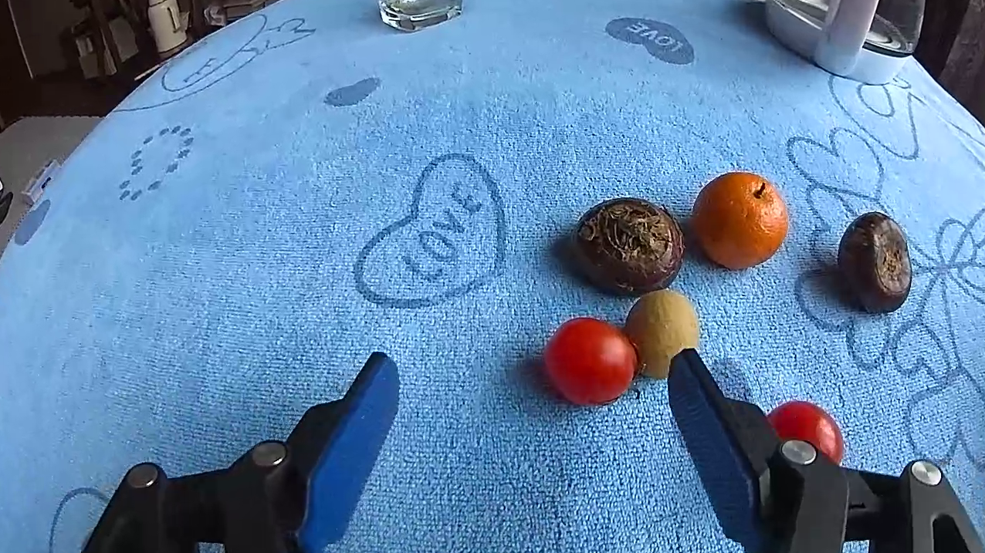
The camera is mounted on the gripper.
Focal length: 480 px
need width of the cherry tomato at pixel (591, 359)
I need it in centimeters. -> approx. 2.7 centimetres
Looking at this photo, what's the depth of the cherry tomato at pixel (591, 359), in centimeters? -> approx. 13.1 centimetres
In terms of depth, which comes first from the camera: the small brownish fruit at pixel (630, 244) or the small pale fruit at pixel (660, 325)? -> the small pale fruit
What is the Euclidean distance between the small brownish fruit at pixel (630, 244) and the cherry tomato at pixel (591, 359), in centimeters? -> approx. 4.8 centimetres
